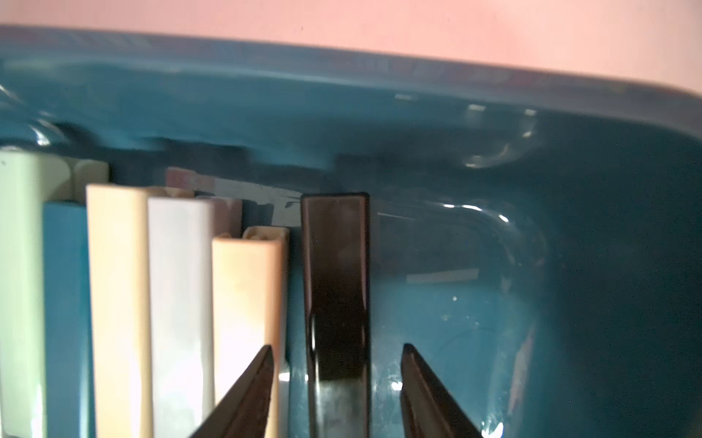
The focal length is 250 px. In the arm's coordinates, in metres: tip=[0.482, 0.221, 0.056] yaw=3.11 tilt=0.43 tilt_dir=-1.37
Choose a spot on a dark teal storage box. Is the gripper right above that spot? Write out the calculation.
Dark teal storage box: pixel (557, 277)
Where the gripper would land: (344, 346)
Gap right in the image: about 0.092 m
Gap up in the image: about 0.027 m
Image right, in the arm's axes = (cos(yaw), sin(yaw)) = (cos(3.11), sin(3.11)) = (-1.000, 0.032)
Image up, in the arm's axes = (-sin(yaw), cos(yaw)) = (-0.032, -1.000)
Move = gap right * image right + gap up * image up = 0.092 * (-1.000, 0.032) + 0.027 * (-0.032, -1.000) = (-0.093, -0.024) m
Target = tip + move = (0.482, 0.221) + (-0.093, -0.024) = (0.389, 0.197) m
Distance to move = sqrt((-0.093)^2 + (-0.024)^2) = 0.096 m
Lined up (within 0.02 m)? 0.096 >= 0.02, so no
